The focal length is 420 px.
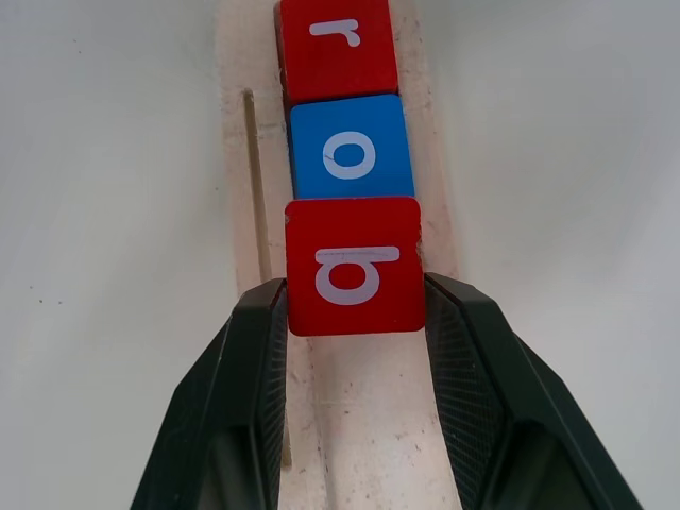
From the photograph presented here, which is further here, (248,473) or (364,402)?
(364,402)

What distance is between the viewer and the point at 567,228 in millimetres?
121

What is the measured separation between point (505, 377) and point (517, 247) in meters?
0.069

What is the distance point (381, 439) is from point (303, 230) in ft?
0.200

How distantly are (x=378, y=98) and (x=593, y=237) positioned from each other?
0.074 m

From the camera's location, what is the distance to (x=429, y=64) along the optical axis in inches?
5.00

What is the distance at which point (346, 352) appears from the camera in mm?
115

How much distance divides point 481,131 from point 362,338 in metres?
0.071

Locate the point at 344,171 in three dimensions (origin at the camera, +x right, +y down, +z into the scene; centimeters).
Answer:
(0.3, -2.3, 11.5)

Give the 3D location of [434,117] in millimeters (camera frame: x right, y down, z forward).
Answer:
(30, -41, 125)

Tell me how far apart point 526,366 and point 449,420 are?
0.079ft

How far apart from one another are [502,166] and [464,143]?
1.3 centimetres

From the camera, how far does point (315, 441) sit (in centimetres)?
11.3

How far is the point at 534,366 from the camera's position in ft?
0.214

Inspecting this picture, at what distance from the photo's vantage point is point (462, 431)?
73 millimetres

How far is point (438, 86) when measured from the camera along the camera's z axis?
0.416 feet

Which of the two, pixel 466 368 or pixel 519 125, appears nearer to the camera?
pixel 466 368

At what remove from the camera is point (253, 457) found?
0.200 feet

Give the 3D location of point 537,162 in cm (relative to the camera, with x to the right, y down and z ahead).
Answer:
(6.1, -2.7, 12.4)

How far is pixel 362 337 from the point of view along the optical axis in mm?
115

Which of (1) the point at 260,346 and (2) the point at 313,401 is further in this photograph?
(2) the point at 313,401
